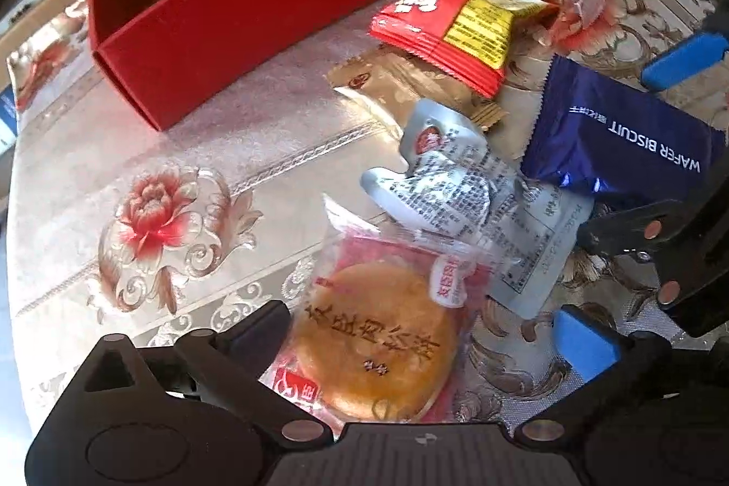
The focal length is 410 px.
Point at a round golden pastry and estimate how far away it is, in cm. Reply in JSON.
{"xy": [373, 339], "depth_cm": 12.5}
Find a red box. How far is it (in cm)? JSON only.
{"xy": [170, 51], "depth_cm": 16.0}
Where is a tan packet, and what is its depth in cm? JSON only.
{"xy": [388, 81], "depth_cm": 18.7}
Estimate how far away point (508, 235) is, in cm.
15.7
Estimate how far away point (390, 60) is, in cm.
19.3
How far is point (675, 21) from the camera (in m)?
0.224
